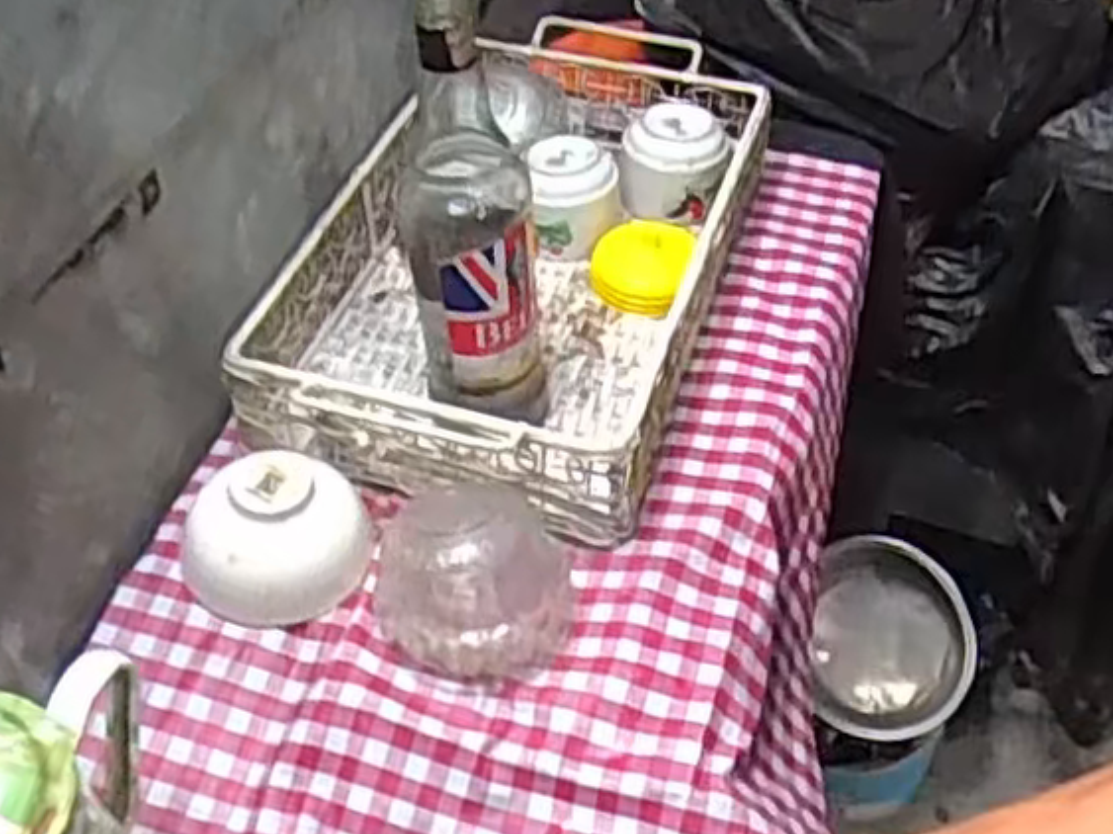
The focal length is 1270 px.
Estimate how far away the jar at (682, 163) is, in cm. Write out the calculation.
Opposite edges: (681, 99), (681, 225)
Physical size: about 9.3 cm
Size in the image = 225 - 99 = 126 px
Depth = focal length * physical size / size in the image = 1270 * 9.3 / 126 = 93.7 cm
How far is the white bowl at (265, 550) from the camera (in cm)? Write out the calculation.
Opposite edges: (181, 543), (373, 541)
Physical size: about 10.8 cm
Size in the image = sqrt((373 - 181)^2 + (543 - 541)^2) = 192 px
Depth = focal length * physical size / size in the image = 1270 * 10.8 / 192 = 71.4 cm
